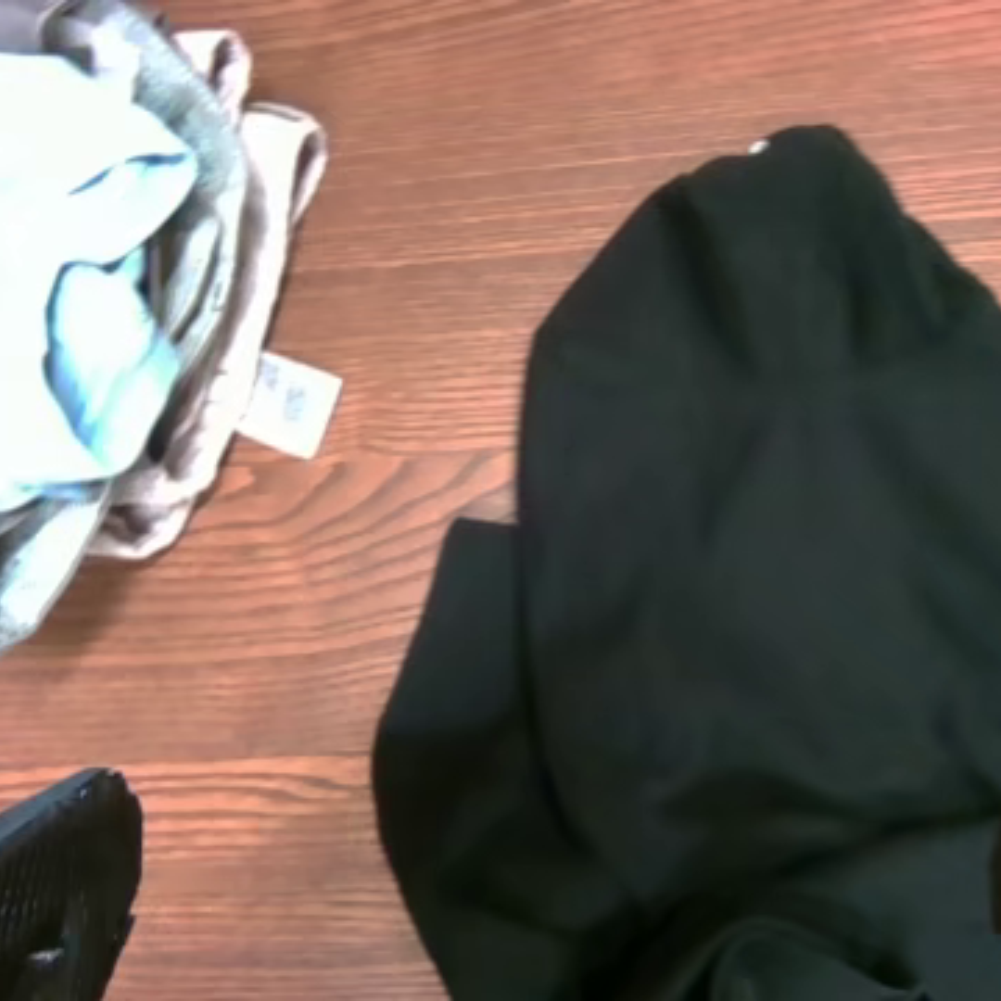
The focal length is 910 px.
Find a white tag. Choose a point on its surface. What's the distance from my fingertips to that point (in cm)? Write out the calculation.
Where the fingertips would meet: pixel (564, 822), depth ≈ 9.5 cm
White tag: pixel (296, 393), depth ≈ 39.1 cm
Ahead = object depth - fingertip depth = 39.1 - 9.5 = 29.6 cm
Right of the fingertips ≈ -11.9 cm
Down from the fingertips ≈ -8.1 cm
Distance = √(ahead² + right² + down²) = √(29.6² + (-11.9)² + (-8.1)²) = 32.9 cm
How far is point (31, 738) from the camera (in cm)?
36.9
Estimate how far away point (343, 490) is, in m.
0.385
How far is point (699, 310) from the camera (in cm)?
37.9
